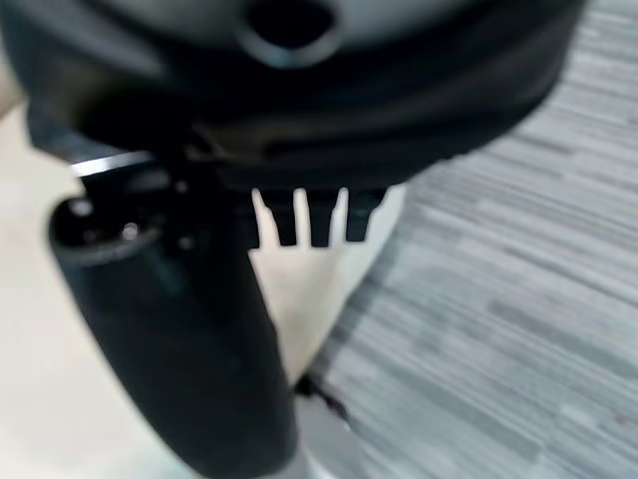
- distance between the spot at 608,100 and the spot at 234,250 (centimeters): 101
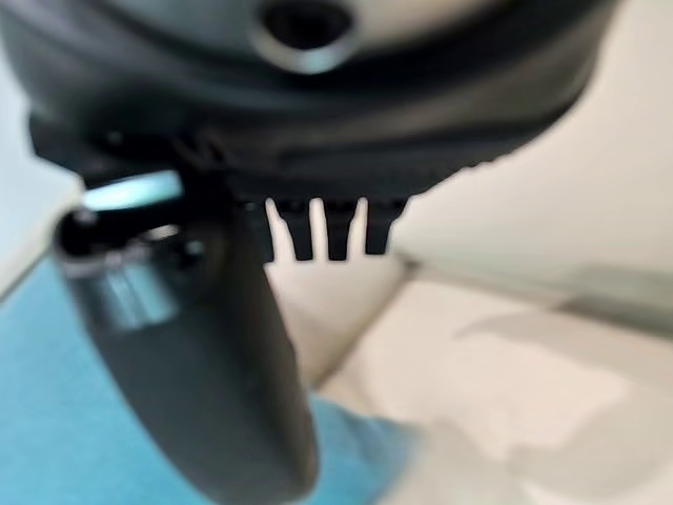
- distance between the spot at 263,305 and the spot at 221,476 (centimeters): 6
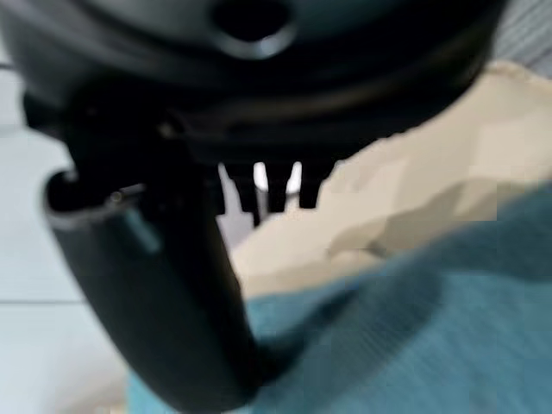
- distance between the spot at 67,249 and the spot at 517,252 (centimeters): 13
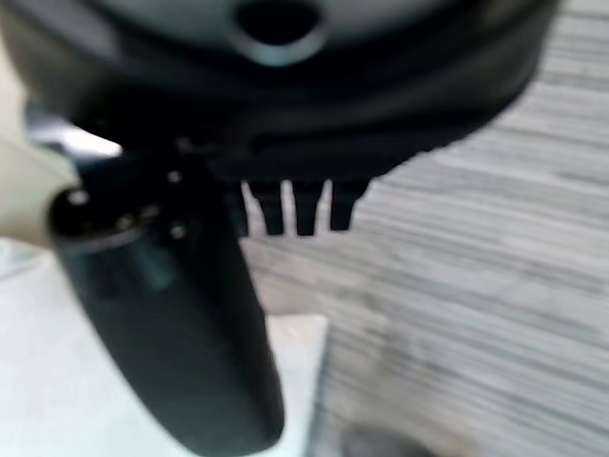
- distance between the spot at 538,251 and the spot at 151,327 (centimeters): 56
